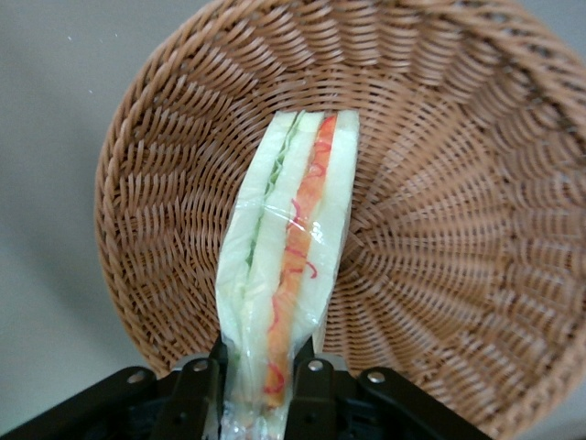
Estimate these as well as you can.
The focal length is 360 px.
Depth to the sandwich at column 294, row 248, please. I need it in mm. Number only.
=> 150
Judging by depth only, is the spot at pixel column 0, row 238 nearer to the viewer than the spot at pixel column 454, row 337?
=> no
Taking depth into account, what's the distance between the spot at pixel column 469, row 214 and the sandwich at column 294, row 248? I need it in mm. Number only.
=> 126
closer to camera: the spot at pixel column 469, row 214 or the spot at pixel column 54, row 107?
=> spot at pixel column 469, row 214
Compute the depth of the spot at pixel column 351, row 75 in camera coordinates. I need it in mm. Number only.
=> 208
How far is the spot at pixel column 265, row 225 from where the picture was taken? I need it in mm. Number only.
=> 154
How far is the spot at pixel column 365, row 150 from me, looking through this camera? I need it in mm. Number only.
=> 217
